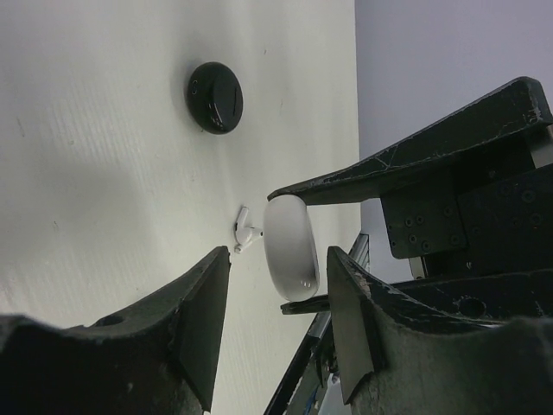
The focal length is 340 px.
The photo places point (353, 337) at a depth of 9.2 centimeters.
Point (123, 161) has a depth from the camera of 18.4 centimeters.
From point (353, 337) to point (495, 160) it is 11.5 centimeters.
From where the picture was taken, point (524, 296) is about 12.5 centimeters away.
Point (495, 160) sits 15.4 centimeters from the camera.
